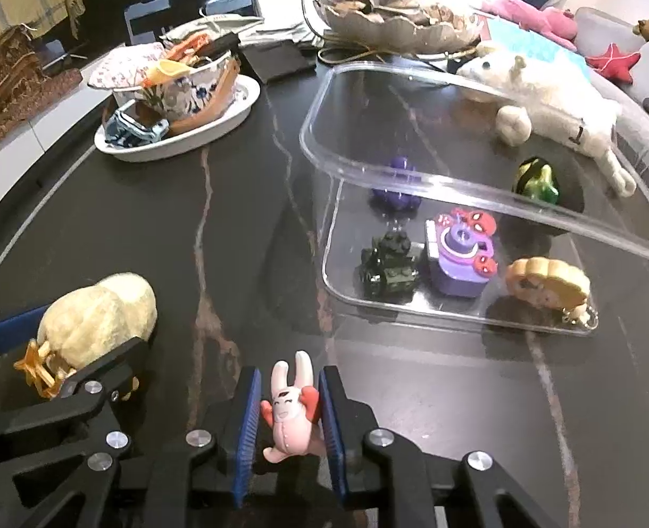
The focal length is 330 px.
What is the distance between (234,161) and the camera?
28.5cm

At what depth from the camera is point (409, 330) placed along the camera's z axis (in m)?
0.18

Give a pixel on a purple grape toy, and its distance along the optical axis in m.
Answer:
[397,186], 0.114 m

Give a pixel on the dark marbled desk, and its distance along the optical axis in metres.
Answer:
(202, 238), 0.224 metres

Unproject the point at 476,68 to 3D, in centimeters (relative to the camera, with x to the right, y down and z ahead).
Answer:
(20.8, -26.1, 34.5)

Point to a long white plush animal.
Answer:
[558,100]

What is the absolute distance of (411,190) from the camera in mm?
113

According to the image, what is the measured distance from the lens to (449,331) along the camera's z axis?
0.592ft

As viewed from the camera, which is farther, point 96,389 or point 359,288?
point 359,288

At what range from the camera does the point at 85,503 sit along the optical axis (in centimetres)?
4.0

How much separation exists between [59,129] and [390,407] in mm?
1436

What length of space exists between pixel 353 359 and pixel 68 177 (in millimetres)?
378

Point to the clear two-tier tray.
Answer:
(483,165)

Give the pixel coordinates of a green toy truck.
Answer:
(388,265)

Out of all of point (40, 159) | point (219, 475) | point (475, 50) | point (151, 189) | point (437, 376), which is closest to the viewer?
point (219, 475)

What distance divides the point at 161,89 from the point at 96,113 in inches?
49.51

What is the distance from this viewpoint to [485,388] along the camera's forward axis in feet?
0.52

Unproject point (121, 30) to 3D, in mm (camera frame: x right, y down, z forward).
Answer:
(-932, -1181, 1056)

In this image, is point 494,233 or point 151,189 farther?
point 151,189

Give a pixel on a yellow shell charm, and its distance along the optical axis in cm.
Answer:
[548, 281], 14.7 cm

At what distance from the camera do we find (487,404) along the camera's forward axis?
0.499ft

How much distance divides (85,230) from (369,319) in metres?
0.25

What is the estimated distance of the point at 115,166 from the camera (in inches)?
11.68
